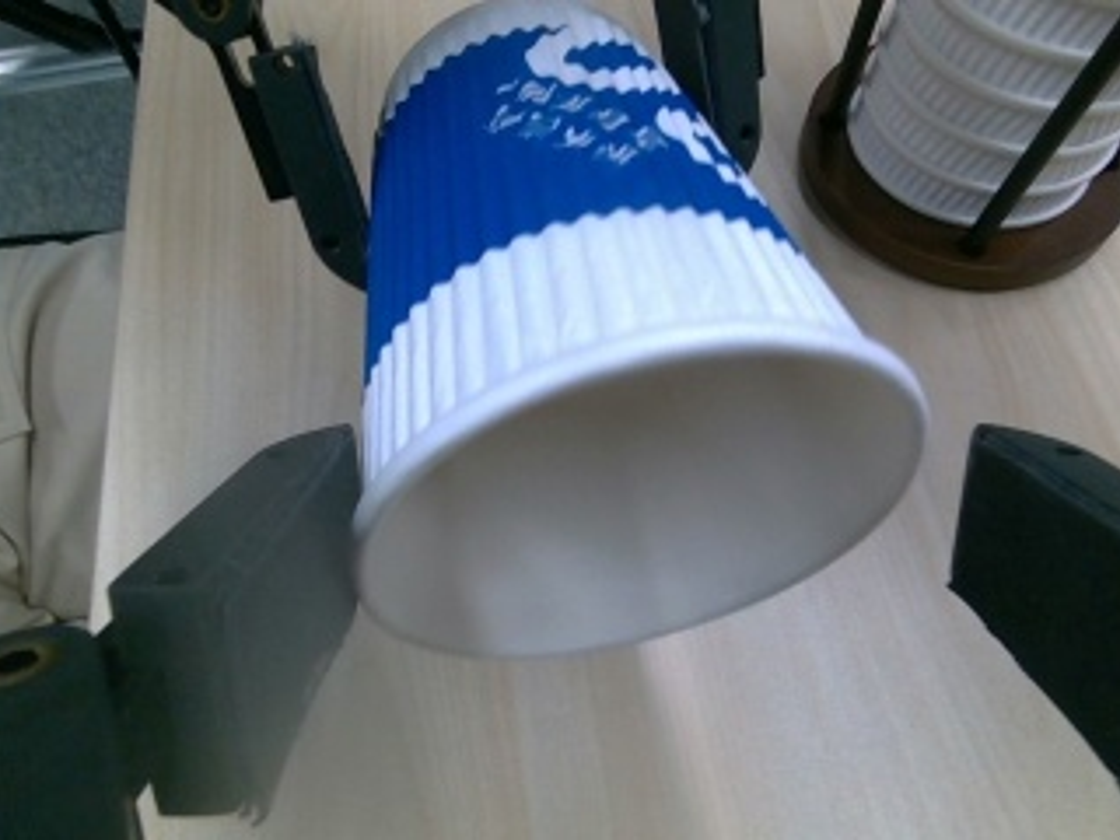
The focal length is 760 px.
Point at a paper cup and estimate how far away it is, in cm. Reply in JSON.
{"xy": [656, 509], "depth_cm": 13.2}
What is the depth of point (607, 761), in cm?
18.5
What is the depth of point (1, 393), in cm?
29.7
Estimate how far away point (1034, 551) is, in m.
0.082
